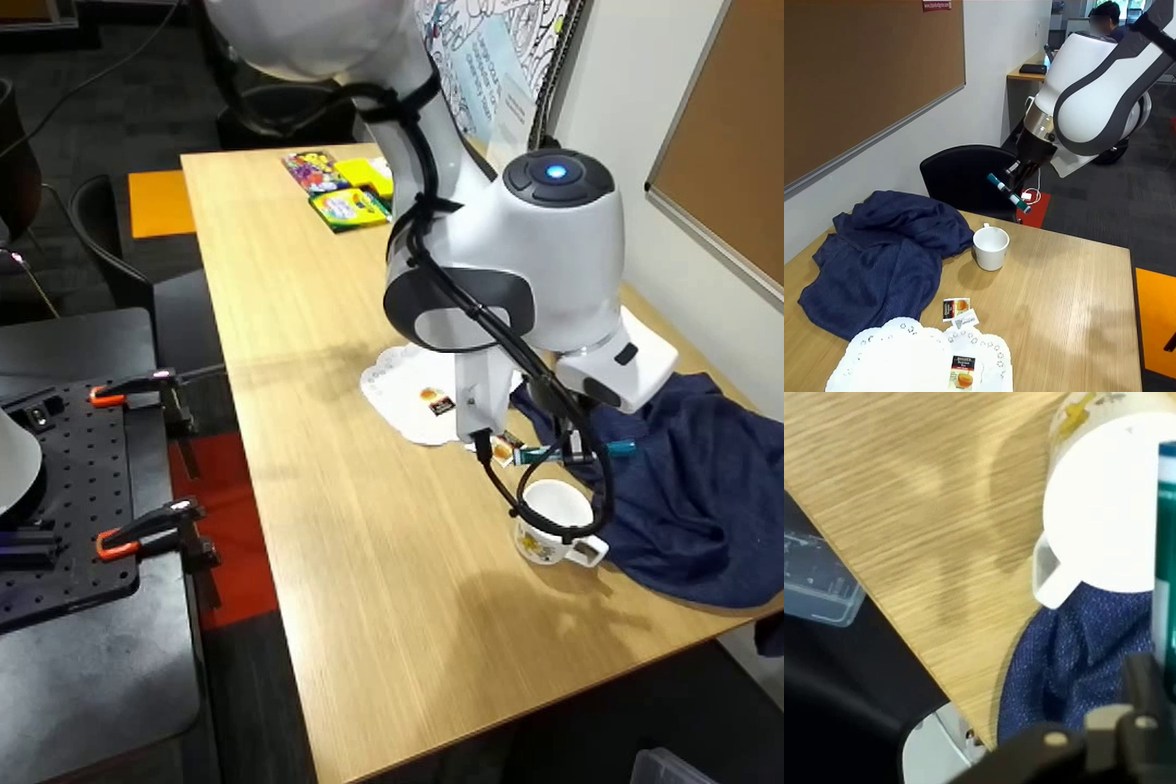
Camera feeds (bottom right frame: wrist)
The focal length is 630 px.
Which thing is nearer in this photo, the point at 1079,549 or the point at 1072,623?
the point at 1079,549

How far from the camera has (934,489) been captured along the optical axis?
37.8cm

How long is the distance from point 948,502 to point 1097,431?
0.136 m

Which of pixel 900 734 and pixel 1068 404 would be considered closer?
pixel 1068 404

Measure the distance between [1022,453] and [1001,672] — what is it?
0.565 ft

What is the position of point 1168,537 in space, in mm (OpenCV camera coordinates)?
(42, -11, 138)

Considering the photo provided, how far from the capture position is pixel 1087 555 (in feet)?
0.997

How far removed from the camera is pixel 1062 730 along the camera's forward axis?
0.397 ft

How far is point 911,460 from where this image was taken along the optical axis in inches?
14.48

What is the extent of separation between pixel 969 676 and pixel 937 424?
191 mm

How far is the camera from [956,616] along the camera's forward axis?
0.432 meters

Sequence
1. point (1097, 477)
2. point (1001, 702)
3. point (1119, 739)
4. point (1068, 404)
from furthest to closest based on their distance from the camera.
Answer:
point (1001, 702) → point (1068, 404) → point (1097, 477) → point (1119, 739)

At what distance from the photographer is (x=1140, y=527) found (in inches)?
11.59

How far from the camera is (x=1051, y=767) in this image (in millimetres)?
110

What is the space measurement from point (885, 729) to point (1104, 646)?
20.17 inches

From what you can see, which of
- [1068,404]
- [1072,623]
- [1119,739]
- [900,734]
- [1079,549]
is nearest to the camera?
[1119,739]

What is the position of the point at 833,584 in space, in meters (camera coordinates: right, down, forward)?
(-0.145, -0.003, 0.664)

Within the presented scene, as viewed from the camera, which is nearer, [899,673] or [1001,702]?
[1001,702]

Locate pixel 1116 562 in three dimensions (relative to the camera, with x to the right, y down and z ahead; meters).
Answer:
(0.067, -0.013, 0.307)

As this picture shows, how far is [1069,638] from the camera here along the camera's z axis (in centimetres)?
42.1

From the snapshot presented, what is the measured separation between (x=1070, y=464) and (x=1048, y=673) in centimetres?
21.9

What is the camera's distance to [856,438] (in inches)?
14.23

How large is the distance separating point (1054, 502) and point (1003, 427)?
0.088 m
